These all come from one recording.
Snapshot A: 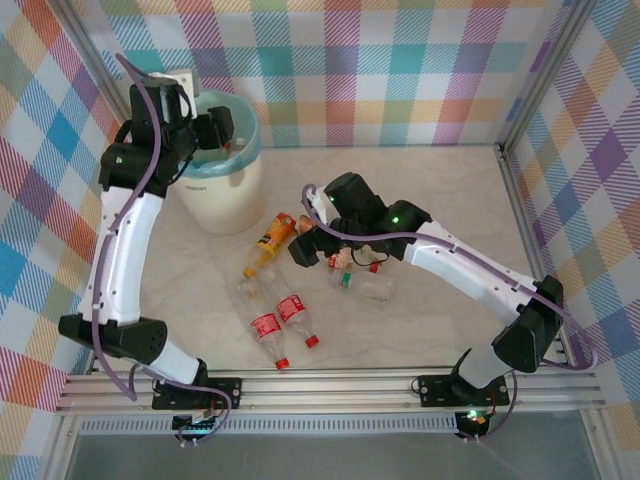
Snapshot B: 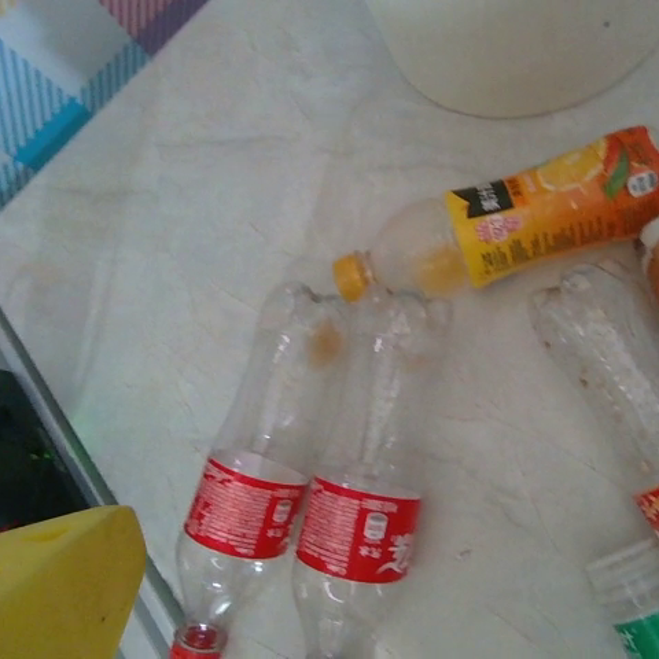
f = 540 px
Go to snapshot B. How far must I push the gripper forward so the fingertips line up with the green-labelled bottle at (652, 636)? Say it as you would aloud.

nine centimetres

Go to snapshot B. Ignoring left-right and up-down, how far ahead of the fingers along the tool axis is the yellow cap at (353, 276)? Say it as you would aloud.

twenty-five centimetres

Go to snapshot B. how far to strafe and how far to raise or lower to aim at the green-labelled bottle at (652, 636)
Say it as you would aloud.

eleven centimetres to the right, sixteen centimetres down

